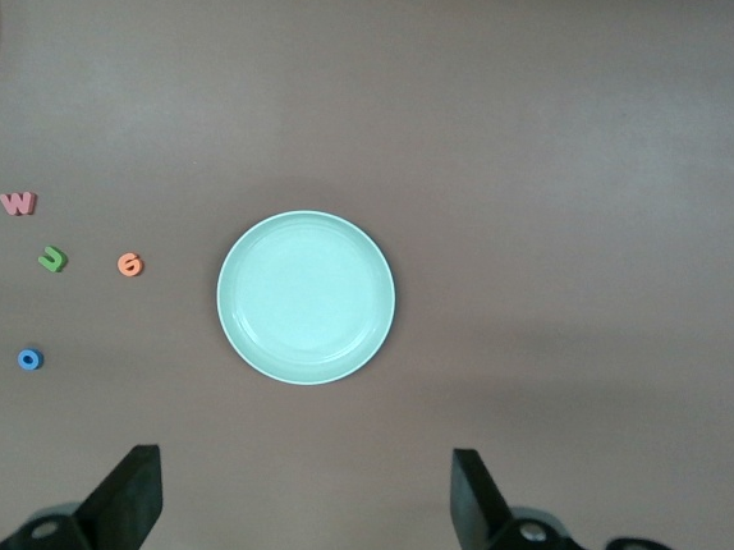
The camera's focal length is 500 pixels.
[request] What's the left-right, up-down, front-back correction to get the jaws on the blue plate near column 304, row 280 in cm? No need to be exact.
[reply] 3 to the left; 1 up; 41 forward
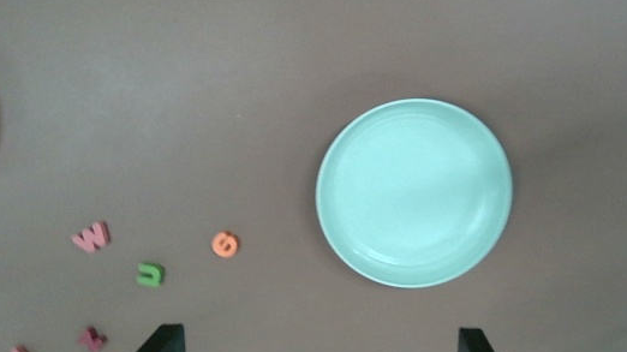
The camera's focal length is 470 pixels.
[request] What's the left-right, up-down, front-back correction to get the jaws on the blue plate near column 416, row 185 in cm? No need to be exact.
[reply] 8 to the right; 0 up; 33 forward
